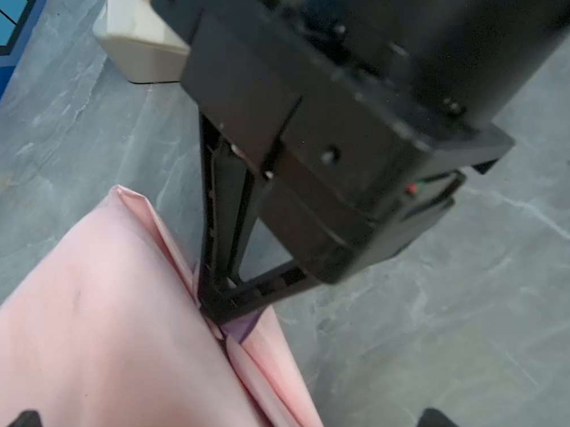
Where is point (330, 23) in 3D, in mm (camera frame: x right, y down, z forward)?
(8, -36, 80)

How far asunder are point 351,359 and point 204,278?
81 millimetres

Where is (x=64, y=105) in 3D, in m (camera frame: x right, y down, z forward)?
(-0.220, -0.100, 0.353)

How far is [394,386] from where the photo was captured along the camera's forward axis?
17.0 cm

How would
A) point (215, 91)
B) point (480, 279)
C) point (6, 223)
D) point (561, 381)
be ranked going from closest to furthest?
point (215, 91)
point (561, 381)
point (480, 279)
point (6, 223)

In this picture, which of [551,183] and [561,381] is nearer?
[561,381]

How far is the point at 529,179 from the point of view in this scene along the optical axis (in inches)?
7.27

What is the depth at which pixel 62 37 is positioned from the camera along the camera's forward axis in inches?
15.98

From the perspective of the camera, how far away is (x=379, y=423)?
0.548 feet

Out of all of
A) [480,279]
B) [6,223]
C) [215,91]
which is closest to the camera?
[215,91]

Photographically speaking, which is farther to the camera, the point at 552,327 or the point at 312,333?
the point at 312,333

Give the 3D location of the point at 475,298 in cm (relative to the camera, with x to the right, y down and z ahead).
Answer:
(7.8, 3.3, 17.4)

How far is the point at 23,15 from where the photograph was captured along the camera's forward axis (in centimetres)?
44.9

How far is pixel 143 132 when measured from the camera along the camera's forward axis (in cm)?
29.2

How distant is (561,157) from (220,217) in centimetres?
15.1

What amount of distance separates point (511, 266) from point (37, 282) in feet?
0.665

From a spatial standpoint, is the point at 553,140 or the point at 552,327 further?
the point at 553,140

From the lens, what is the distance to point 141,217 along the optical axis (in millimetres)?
164

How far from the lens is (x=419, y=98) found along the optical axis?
0.078 metres

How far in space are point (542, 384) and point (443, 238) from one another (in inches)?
2.41

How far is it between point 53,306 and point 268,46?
0.472 ft

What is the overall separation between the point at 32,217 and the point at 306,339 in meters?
0.263

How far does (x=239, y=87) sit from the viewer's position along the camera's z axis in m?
0.067
